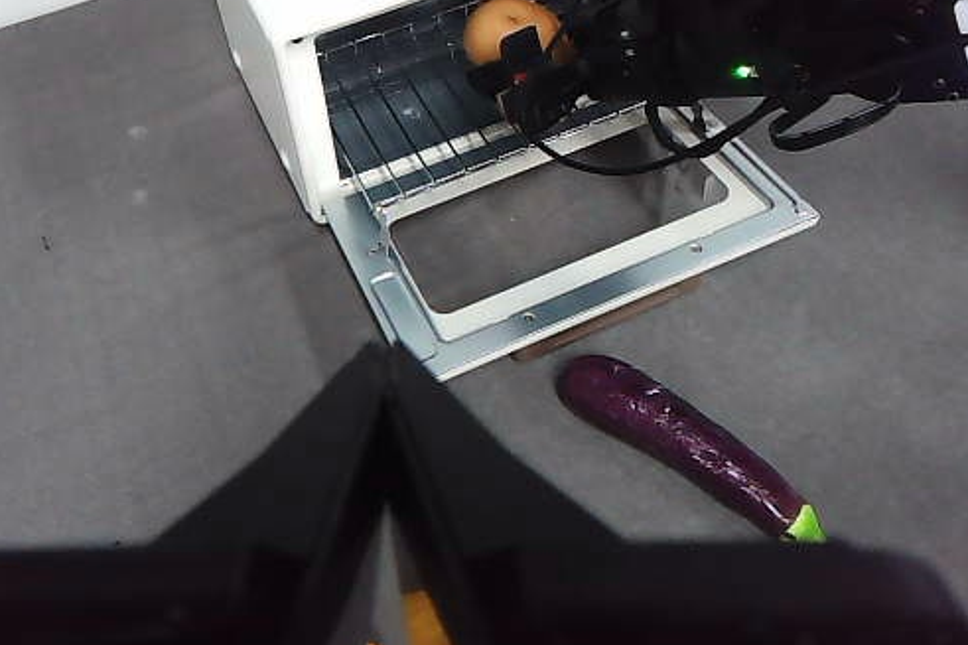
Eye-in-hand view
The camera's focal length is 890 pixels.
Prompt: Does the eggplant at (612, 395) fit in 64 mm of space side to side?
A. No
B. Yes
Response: B

